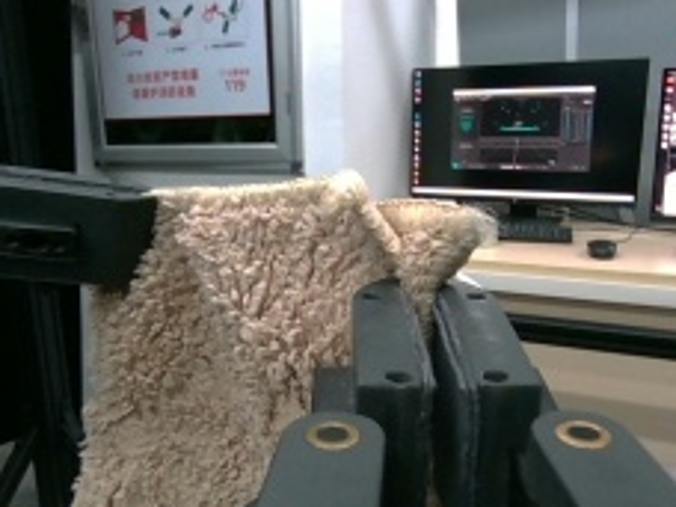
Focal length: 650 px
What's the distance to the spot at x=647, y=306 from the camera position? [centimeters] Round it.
122
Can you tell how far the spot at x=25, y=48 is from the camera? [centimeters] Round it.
146
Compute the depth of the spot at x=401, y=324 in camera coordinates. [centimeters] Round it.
9
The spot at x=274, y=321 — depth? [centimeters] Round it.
13
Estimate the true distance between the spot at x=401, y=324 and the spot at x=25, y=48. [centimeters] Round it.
161
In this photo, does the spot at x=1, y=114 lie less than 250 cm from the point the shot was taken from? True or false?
true
